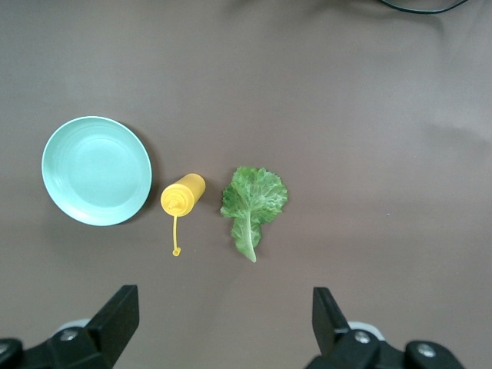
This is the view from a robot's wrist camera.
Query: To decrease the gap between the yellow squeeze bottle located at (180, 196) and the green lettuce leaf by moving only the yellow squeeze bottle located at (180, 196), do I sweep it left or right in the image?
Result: right
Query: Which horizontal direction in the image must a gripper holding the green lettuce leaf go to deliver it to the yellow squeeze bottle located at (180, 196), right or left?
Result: left
